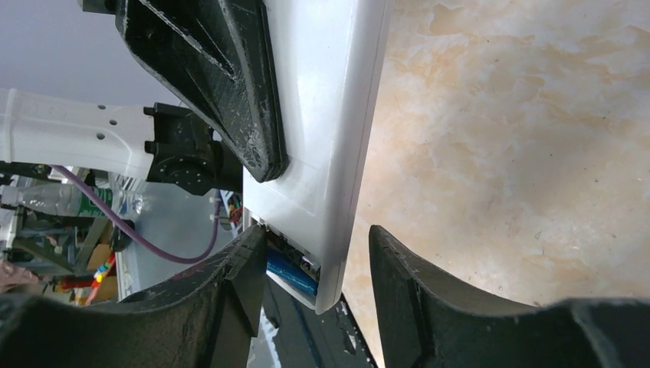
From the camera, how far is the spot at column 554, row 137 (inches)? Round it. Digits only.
9
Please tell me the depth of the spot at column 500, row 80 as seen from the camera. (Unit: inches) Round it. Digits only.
10
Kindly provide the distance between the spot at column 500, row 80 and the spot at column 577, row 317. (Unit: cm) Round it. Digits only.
27
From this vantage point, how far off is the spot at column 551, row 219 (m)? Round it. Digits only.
0.23
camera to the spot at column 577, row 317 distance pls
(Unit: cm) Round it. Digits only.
3
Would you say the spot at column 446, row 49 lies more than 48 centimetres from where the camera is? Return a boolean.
false
